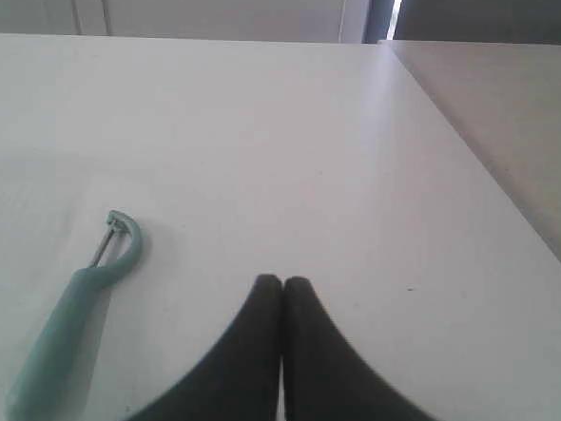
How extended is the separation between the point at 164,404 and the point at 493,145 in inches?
20.19

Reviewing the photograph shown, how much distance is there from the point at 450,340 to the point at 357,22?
2.378 ft

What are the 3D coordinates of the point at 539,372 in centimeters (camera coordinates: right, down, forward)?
(15.2, 9.5, 28.2)

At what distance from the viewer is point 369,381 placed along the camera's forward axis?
0.244ft

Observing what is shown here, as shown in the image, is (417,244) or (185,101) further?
(185,101)

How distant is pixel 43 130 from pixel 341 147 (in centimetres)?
30.1

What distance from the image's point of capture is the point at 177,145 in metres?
0.46

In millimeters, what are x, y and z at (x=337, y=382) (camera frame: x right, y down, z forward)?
(9, 26, 73)

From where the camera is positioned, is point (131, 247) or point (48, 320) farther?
point (131, 247)

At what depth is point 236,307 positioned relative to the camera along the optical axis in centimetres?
31.1

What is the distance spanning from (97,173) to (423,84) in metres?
0.44

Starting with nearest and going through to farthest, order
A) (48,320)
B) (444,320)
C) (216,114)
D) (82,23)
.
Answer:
(48,320) < (444,320) < (216,114) < (82,23)

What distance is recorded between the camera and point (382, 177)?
43.4 centimetres

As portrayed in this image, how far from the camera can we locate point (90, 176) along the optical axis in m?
0.42

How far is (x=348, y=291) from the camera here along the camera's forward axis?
1.067 feet

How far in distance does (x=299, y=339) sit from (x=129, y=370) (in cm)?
21.8

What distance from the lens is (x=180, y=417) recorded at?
2.44 inches

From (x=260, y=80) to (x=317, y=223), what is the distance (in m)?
0.28

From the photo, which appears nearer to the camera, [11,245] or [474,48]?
[11,245]

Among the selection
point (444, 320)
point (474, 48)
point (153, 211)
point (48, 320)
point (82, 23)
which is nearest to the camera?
point (48, 320)

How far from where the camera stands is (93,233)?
0.36 m

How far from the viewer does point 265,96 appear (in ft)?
1.83

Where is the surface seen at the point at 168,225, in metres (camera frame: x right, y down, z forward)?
(-0.088, 0.012, 0.371)
